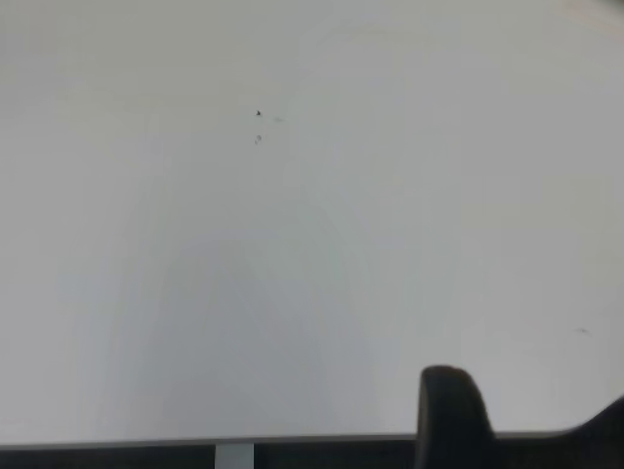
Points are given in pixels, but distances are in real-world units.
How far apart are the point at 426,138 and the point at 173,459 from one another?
3.149ft

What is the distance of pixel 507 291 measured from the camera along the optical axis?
0.508 meters

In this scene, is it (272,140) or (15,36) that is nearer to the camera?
(272,140)

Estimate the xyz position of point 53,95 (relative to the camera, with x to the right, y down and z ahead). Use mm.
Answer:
(-194, -105, 586)

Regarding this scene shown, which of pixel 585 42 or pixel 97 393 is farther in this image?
pixel 585 42

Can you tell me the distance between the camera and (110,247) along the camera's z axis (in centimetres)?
52.8

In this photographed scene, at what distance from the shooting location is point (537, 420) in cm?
47.1

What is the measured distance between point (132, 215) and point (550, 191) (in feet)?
0.955

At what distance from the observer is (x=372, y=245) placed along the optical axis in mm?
525

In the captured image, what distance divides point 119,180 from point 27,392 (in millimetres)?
158

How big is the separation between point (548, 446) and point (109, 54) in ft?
3.476

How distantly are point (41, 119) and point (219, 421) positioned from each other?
26.7 cm

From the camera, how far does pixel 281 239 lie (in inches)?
20.81

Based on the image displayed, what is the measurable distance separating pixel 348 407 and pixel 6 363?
218mm

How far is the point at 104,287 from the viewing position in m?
0.515

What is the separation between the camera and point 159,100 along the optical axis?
1.911 ft

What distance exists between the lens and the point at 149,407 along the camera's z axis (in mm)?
478

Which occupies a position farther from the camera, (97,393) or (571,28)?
(571,28)

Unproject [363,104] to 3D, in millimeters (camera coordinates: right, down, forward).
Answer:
(38, -97, 577)

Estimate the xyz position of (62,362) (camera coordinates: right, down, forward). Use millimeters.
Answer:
(-159, 81, 493)

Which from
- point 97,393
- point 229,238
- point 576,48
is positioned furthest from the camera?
point 576,48

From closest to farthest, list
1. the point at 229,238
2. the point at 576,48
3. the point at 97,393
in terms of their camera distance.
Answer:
the point at 97,393, the point at 229,238, the point at 576,48

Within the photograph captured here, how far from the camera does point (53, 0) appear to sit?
2.060 feet
